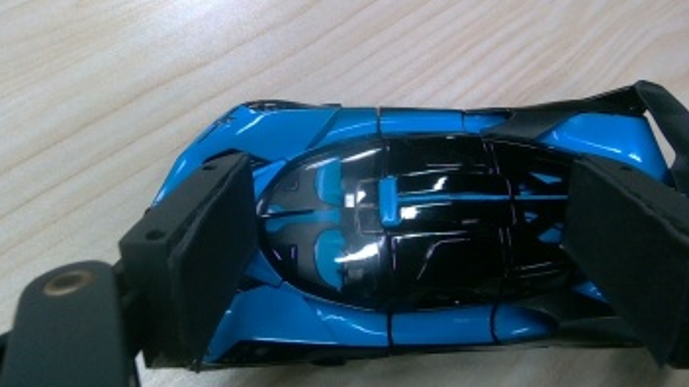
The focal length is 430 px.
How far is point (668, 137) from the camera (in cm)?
11.3
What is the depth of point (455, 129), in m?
0.113
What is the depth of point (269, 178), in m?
0.099
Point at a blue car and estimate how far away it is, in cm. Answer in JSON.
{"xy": [412, 262], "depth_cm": 9.8}
